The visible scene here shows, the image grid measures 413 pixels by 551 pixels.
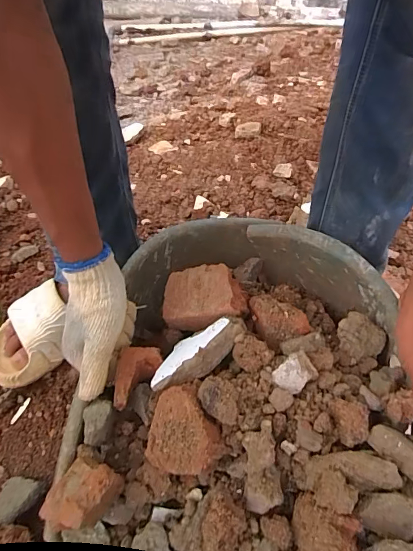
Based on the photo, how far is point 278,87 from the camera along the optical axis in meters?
1.406

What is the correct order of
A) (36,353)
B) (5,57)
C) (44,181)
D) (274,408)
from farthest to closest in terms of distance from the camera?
(36,353), (274,408), (44,181), (5,57)

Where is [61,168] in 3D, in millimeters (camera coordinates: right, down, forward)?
(-123, -91, 330)

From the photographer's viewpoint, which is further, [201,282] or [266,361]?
[201,282]

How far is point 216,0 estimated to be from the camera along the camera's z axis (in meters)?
2.329

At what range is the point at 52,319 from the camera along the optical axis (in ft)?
1.835

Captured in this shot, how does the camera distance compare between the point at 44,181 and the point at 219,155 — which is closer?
the point at 44,181

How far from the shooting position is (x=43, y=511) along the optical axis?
1.076 feet

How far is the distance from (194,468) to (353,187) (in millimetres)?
361

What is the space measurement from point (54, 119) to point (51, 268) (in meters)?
0.475

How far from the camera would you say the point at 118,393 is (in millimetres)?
387

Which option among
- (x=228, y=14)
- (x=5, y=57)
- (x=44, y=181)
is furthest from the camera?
(x=228, y=14)

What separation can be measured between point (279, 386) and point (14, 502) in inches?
13.46

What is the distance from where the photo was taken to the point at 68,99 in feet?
1.053

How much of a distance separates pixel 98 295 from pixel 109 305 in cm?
1.5

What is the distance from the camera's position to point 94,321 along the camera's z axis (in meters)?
0.376

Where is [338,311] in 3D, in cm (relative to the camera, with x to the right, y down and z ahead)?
(17.2, 4.7, 50.7)

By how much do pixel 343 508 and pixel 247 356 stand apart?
0.471 ft

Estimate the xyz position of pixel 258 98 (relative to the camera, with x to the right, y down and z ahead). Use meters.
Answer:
(0.175, -0.596, 1.311)

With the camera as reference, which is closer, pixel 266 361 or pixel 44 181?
pixel 44 181

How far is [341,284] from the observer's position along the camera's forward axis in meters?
0.486

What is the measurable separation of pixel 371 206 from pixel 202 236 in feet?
0.747

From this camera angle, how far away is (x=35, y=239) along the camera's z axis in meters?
0.820
